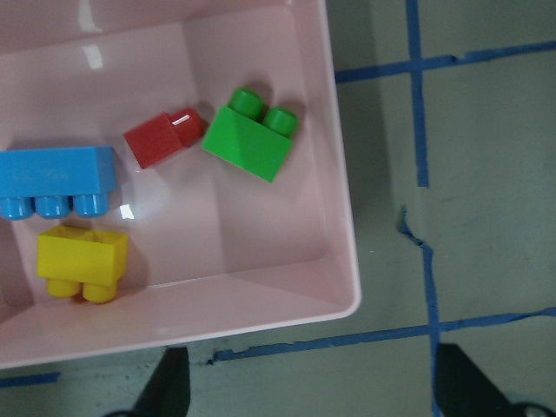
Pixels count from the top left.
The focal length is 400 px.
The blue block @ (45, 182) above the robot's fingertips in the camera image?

Yes.

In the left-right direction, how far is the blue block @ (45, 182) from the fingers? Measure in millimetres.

196 mm left.

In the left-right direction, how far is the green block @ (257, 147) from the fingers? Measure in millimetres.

30 mm left.

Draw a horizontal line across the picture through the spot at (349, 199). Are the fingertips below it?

Yes.

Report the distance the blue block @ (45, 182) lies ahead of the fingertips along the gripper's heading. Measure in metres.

About 0.162 m.

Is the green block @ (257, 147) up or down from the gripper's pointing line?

Up.

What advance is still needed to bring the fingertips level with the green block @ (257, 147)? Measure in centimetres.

About 16.3 cm.

